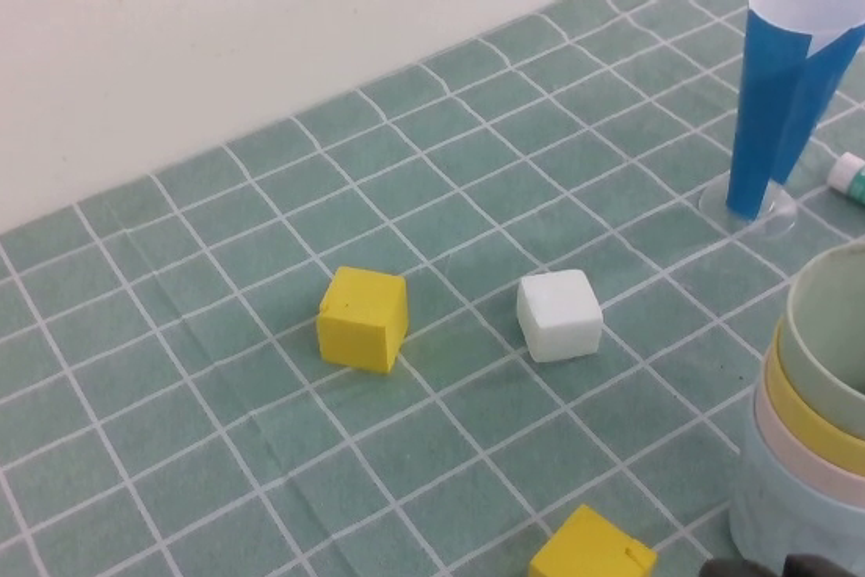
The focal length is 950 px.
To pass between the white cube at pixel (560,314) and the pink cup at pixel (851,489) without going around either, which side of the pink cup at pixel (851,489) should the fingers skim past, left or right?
left

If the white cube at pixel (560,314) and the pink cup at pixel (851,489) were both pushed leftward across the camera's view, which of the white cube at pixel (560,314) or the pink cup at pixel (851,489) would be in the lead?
the white cube

